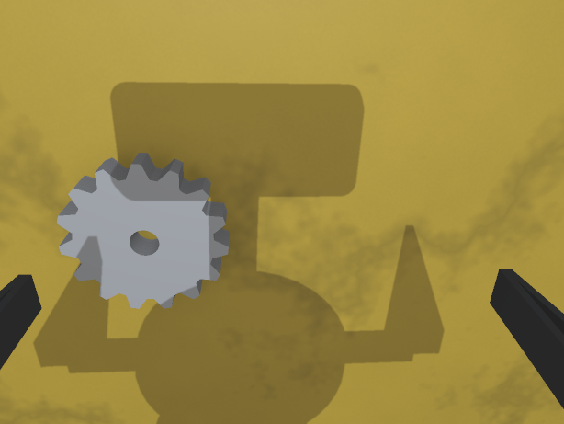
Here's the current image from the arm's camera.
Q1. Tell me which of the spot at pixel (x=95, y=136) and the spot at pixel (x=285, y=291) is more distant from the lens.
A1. the spot at pixel (x=285, y=291)

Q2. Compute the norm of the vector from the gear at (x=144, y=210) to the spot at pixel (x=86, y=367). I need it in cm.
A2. 8.1 cm

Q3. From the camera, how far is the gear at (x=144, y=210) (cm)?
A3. 13.0 cm

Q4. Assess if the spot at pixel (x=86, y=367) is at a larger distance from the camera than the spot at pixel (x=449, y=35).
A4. yes

